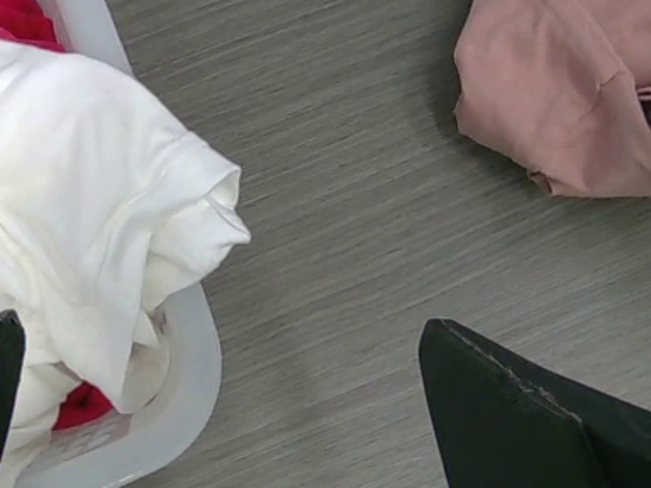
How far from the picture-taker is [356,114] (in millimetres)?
350

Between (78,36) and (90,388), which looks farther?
(90,388)

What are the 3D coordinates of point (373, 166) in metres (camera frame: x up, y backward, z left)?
(0.039, -0.344, -0.024)

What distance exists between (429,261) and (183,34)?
0.18 meters

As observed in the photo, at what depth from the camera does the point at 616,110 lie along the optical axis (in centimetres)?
29.1

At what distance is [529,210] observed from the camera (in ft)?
1.13

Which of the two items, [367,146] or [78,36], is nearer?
[78,36]

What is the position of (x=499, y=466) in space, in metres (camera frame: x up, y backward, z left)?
(-0.037, -0.113, -0.028)

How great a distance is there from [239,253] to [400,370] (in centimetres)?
9.6

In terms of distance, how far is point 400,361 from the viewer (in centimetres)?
32.3

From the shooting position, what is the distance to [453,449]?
0.443ft

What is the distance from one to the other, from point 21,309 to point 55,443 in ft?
0.20

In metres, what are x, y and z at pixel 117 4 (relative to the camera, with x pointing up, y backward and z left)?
(0.133, -0.357, 0.115)

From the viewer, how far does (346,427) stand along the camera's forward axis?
0.31 metres

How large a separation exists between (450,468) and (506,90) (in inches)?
8.53

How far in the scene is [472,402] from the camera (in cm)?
12.5

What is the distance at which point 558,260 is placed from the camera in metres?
0.34

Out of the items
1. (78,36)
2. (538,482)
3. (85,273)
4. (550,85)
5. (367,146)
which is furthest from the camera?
(367,146)

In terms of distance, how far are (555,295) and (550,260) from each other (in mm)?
18

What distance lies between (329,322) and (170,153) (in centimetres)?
13.7

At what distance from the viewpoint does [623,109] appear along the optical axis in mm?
289

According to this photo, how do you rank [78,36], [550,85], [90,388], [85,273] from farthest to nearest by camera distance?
[550,85]
[90,388]
[78,36]
[85,273]

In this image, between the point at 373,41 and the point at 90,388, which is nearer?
the point at 90,388
